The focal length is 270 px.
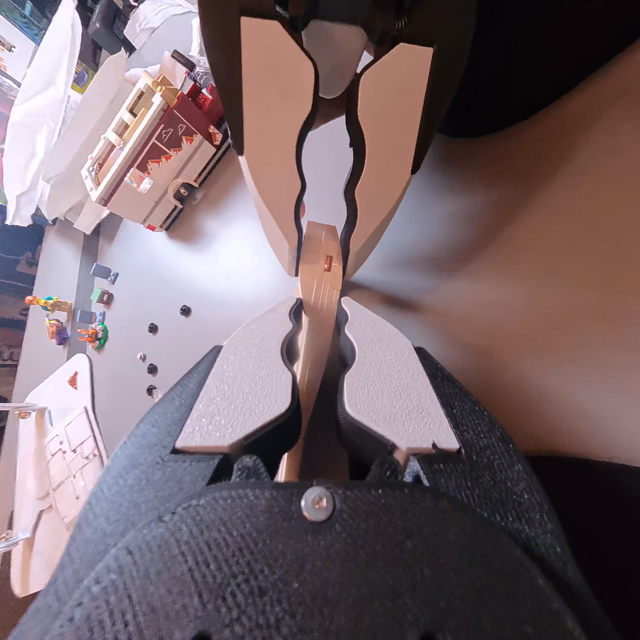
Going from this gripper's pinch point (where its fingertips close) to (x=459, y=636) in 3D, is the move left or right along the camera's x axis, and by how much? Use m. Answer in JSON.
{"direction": "right", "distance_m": 0.019}

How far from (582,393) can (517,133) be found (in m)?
0.15

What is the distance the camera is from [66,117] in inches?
13.30

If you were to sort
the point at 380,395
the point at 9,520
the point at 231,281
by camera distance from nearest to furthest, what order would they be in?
the point at 380,395 → the point at 231,281 → the point at 9,520

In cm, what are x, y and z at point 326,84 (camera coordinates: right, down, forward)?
(0.3, -10.9, 12.4)

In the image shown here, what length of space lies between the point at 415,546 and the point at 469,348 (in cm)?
12.6

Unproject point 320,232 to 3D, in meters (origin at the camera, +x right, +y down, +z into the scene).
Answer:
(0.000, -0.044, 0.136)

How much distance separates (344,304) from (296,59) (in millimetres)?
91

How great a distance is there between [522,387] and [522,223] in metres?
0.09

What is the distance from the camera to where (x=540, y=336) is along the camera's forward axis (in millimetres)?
136

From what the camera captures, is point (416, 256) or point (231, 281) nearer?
point (416, 256)

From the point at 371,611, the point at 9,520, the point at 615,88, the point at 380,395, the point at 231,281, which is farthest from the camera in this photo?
the point at 9,520

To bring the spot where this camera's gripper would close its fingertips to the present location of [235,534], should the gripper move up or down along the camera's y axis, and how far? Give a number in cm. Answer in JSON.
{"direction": "down", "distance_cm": 4.6}

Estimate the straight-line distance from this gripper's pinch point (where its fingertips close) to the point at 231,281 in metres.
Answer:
0.13

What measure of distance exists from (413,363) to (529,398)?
0.09m

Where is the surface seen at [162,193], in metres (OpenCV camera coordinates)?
(-0.162, -0.130, 0.276)

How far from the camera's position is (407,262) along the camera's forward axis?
17.5 cm

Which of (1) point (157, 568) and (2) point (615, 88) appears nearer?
(1) point (157, 568)

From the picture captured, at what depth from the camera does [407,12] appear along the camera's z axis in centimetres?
9.6

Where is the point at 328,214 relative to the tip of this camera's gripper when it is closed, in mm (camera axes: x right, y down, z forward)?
(7, -74, 67)

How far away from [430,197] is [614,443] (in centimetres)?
15.7

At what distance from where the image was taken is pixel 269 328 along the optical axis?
10.4 cm

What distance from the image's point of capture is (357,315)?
112 millimetres

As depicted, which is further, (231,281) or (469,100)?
(231,281)

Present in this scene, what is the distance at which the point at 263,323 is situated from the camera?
107 mm

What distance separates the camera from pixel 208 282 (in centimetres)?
25.8

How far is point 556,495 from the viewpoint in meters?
0.11
